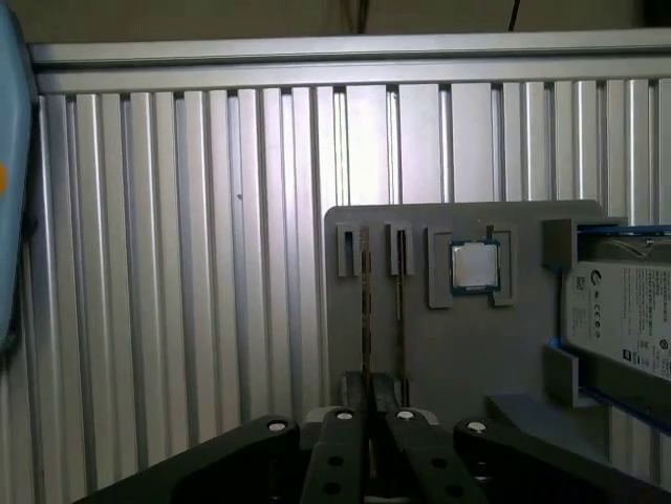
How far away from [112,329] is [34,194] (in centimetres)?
11.4

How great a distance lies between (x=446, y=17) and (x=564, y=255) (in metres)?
0.198

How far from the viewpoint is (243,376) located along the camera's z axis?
1.021 feet

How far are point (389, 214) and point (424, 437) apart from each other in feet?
0.709

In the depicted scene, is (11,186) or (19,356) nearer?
(11,186)

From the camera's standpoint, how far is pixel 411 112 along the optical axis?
0.306m

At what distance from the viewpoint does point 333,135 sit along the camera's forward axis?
1.005 feet

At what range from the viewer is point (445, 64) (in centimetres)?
30.5

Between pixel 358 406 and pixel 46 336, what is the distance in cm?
29.1

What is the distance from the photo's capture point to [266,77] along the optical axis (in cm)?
30.3

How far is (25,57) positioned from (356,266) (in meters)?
0.271

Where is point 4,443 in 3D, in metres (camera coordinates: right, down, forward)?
(-0.250, 0.141, 0.310)

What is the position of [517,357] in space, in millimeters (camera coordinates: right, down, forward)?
(134, 75, 306)

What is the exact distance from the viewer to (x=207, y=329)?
1.014ft

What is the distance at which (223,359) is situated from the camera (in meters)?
0.310

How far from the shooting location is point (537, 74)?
0.306 metres

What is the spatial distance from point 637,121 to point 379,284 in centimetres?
23.2

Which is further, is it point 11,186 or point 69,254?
point 69,254

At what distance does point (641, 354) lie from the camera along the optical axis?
0.225 m

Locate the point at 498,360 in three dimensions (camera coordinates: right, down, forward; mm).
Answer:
(120, 77, 306)
